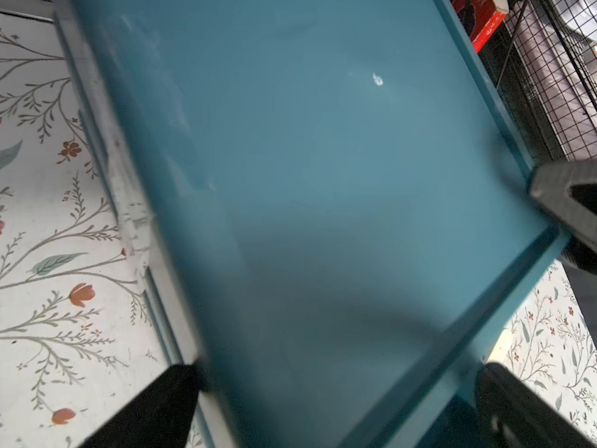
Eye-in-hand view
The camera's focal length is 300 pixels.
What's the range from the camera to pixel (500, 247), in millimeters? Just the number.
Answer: 113
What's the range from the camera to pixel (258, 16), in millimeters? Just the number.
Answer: 92
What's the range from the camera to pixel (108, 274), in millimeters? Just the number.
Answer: 257
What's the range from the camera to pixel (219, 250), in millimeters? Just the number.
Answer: 72
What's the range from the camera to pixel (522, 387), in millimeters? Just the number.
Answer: 75
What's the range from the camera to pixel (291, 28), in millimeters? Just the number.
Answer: 97
